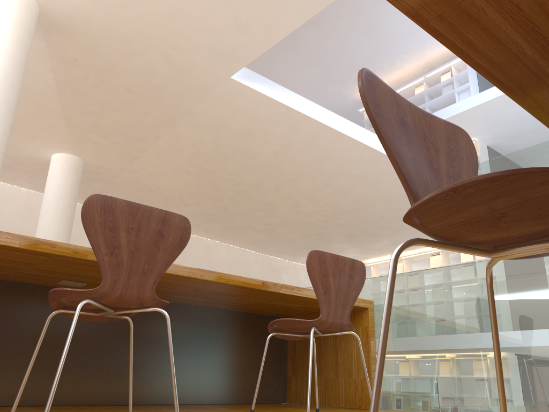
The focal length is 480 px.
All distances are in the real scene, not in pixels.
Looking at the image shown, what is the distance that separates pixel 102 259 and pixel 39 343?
0.40 metres

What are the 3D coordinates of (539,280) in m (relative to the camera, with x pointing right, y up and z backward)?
(1.28, -0.36, -2.30)

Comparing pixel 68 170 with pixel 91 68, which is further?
pixel 68 170

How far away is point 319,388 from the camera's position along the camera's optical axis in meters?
2.97

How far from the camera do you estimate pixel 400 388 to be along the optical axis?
2674mm

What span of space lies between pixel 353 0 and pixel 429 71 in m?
3.34

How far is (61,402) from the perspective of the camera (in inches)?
90.6

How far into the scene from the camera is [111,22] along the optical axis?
4.26 meters

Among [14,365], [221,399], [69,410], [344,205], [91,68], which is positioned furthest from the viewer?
[344,205]

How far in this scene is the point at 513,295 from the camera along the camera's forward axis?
2.37 meters

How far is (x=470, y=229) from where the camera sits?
2.27 ft

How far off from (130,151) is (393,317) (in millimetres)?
4772

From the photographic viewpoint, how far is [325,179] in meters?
7.04

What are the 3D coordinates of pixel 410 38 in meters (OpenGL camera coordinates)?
(2.90, 3.57, -10.13)

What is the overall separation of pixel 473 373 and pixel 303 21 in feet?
10.7

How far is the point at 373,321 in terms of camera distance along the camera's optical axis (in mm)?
2815

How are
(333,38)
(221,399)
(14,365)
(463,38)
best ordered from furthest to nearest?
(333,38) → (221,399) → (14,365) → (463,38)

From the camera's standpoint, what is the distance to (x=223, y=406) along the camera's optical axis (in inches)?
104

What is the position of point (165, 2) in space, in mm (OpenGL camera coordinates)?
(-935, 1739, -4074)

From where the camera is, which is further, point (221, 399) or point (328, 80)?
point (328, 80)

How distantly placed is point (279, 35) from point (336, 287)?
10.1ft

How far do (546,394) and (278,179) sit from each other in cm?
531

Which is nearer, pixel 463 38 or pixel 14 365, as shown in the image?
pixel 463 38
